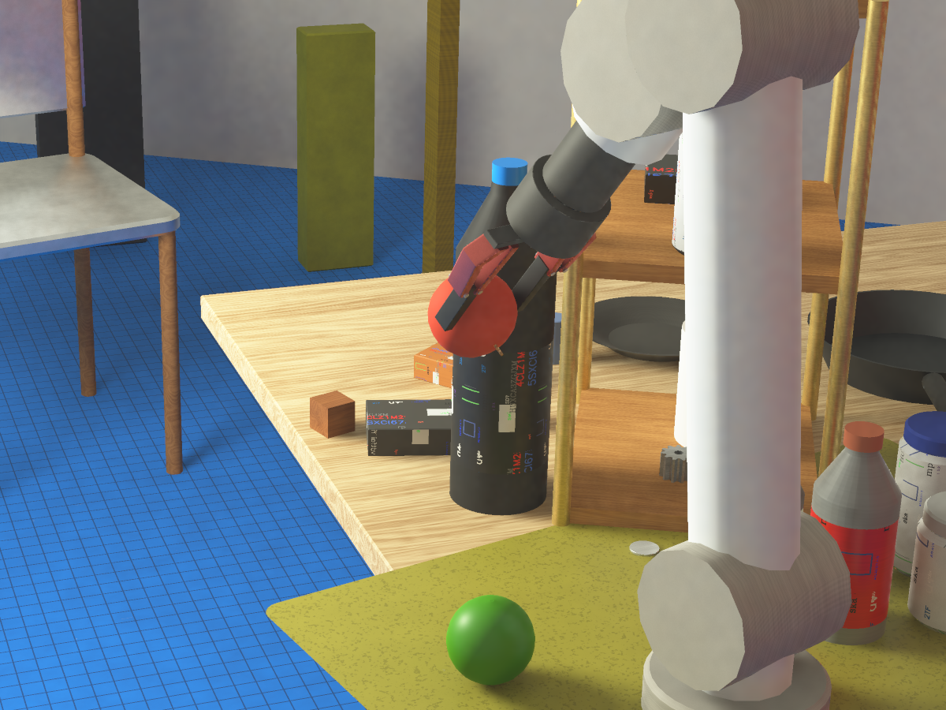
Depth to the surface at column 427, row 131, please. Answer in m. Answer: It's about 3.40 meters away.
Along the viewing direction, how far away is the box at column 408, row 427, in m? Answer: Close to 1.83 meters.
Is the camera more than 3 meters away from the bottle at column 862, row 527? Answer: no
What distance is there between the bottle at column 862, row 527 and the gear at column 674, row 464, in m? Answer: About 0.29 meters, straight-line.
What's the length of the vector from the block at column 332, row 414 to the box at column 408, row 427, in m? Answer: Roughly 0.08 meters in a straight line.
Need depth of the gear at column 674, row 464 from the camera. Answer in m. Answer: Roughly 1.76 meters.
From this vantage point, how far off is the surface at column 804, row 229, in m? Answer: Its depth is about 1.72 meters.
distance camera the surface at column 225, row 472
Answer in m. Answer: 3.34 meters from the camera.
